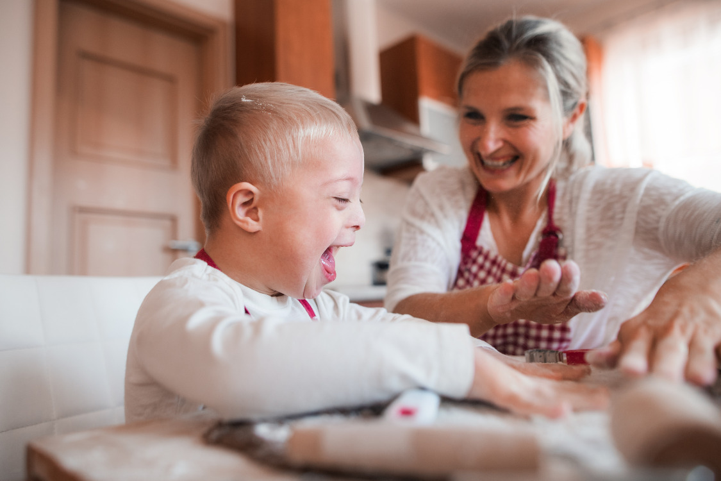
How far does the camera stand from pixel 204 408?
1.95 feet

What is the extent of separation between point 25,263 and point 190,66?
1439 millimetres

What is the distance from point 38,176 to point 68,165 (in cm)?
24

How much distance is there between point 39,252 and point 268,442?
84.6 inches

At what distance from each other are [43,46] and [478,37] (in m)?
1.94

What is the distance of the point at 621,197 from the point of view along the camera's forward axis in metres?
1.07

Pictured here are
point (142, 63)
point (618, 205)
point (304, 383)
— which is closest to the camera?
point (304, 383)

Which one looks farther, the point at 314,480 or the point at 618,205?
the point at 618,205

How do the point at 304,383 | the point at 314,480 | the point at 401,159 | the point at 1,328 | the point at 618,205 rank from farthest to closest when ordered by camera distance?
the point at 401,159 → the point at 618,205 → the point at 1,328 → the point at 304,383 → the point at 314,480

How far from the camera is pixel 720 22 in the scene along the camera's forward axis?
3291 millimetres

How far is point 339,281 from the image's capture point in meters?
3.09

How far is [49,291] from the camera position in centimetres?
80

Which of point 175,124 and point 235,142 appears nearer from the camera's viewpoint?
point 235,142

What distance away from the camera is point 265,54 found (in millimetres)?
2574

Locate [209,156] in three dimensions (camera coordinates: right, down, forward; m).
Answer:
(-0.25, -0.14, 0.77)

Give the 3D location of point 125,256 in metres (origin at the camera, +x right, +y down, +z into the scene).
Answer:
(-1.21, 0.08, 2.39)

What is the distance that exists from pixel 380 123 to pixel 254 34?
2.87 feet

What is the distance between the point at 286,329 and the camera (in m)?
0.41

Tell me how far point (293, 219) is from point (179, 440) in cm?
39

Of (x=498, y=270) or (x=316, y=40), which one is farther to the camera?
(x=316, y=40)

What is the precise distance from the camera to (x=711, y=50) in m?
3.32

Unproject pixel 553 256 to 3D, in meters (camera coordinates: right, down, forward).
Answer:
(0.45, 0.04, 1.09)

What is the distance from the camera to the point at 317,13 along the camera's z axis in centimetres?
280
